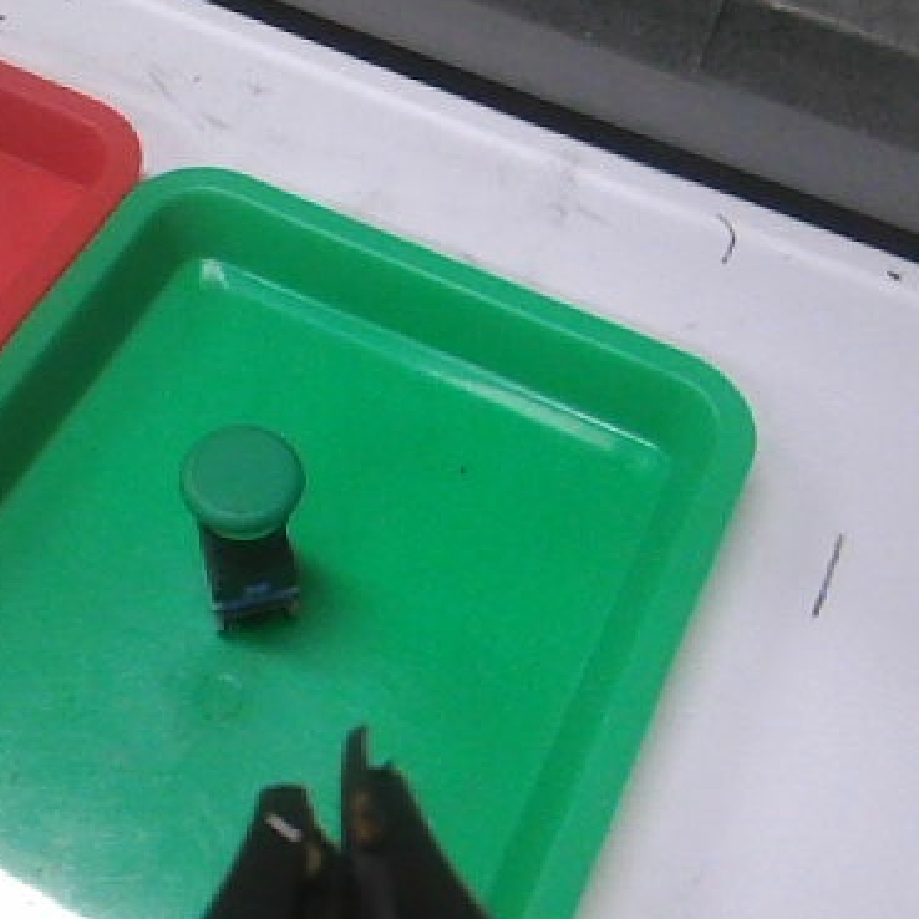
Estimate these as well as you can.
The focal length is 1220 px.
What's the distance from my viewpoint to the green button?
37.0 cm.
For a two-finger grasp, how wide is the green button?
3.6 cm.
